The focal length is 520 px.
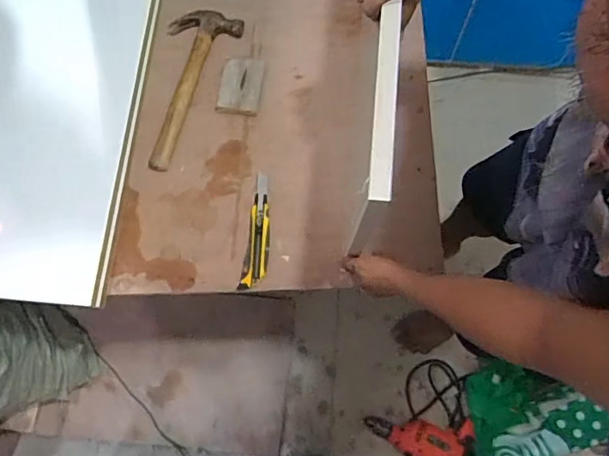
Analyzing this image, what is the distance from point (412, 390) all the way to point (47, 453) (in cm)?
89.4

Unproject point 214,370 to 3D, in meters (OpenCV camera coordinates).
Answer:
(-0.224, 0.357, 1.293)

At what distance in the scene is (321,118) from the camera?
0.938 metres

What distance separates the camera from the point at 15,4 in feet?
3.025

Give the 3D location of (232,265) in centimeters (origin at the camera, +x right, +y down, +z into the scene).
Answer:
(-12.2, 6.4, 88.3)

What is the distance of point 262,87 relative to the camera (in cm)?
94.6

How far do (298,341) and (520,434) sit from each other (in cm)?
56.4

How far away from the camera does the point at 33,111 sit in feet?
2.963

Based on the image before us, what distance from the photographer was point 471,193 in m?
0.982

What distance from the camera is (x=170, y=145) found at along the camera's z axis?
0.917 meters

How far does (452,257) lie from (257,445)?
69.0 centimetres

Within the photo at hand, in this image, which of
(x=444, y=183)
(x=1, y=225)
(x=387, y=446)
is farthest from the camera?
(x=444, y=183)

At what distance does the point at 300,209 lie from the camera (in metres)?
0.887

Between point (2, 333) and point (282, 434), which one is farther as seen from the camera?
point (282, 434)

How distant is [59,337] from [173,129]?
25.39 inches

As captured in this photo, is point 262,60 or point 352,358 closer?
point 262,60

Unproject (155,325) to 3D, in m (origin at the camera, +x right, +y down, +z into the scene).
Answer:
(-0.376, 0.246, 1.304)

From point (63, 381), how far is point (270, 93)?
33.33 inches

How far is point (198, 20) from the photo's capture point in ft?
3.216

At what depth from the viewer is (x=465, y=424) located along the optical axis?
1.227 m

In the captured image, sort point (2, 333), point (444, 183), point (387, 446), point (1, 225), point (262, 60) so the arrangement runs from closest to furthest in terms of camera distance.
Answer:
point (1, 225) < point (262, 60) < point (2, 333) < point (387, 446) < point (444, 183)

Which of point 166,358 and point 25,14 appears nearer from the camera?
point 25,14

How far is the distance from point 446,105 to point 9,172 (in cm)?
118.4
